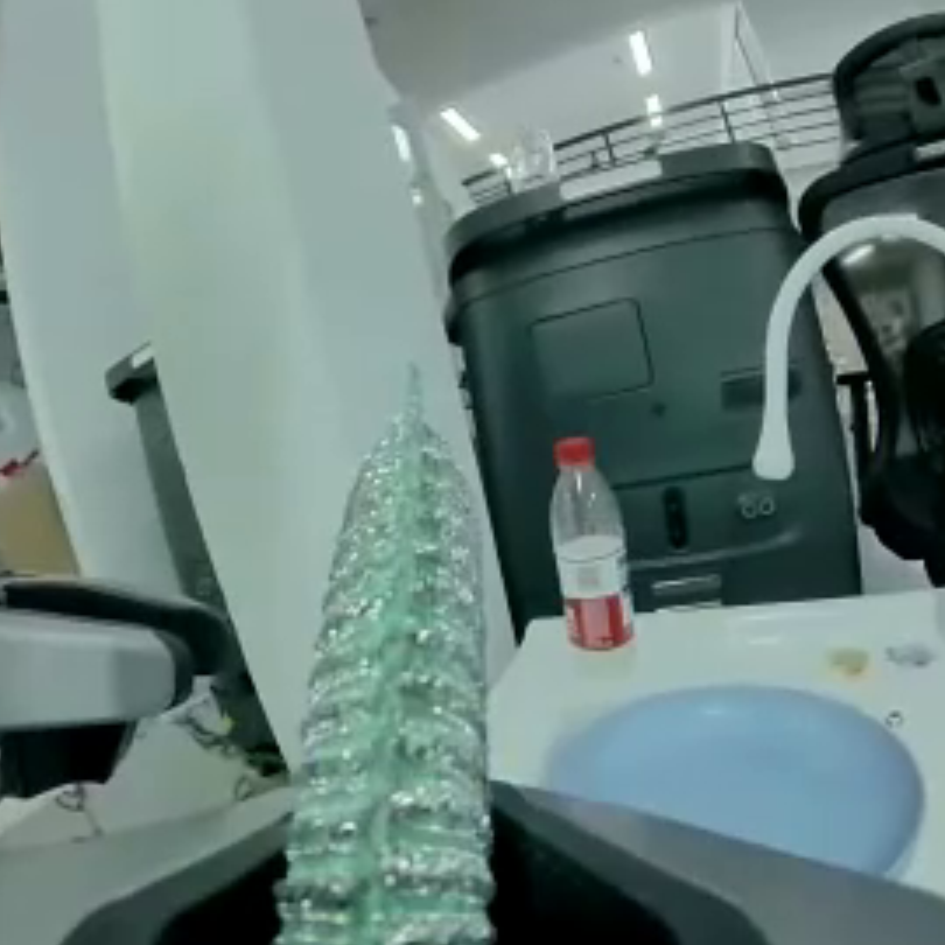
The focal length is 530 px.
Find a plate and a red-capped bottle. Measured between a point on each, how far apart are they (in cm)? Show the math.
Plate: pixel (736, 778), depth ≈ 33.4 cm
Red-capped bottle: pixel (593, 540), depth ≈ 45.0 cm
Difference in the image plane ≈ 19.2 cm
Depth difference = 45.0 − 33.4 = 11.6 cm
Straight-line distance = √(difference in the image plane² + depth difference²) = √(19.2² + 11.6²) = 22.4 cm
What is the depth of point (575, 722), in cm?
43.5
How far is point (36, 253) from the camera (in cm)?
101.6
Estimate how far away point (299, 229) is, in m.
0.39
